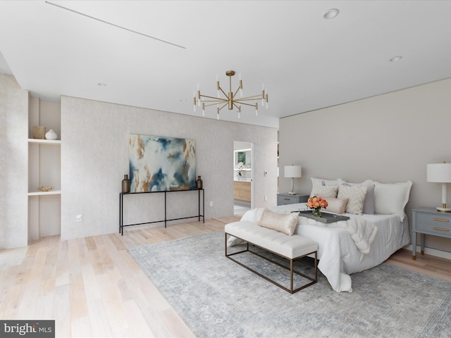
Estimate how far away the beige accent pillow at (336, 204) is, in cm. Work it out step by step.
Edge pixels: (325, 199), (348, 199)
True size: about 33.8 cm
Size in the image = 348 - 325 = 23 px
Focal length: about 230 px
Distance from the camera = focal length * true size / size in the image = 230 * 33.8 / 23 = 338.0 cm
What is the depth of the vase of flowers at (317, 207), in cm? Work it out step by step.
Edge pixels: (308, 198), (325, 208)
True size: about 25.3 cm
Size in the image = sqrt((325 - 308)^2 + (208 - 198)^2) = 20 px
Distance from the camera = focal length * true size / size in the image = 230 * 25.3 / 20 = 290.9 cm
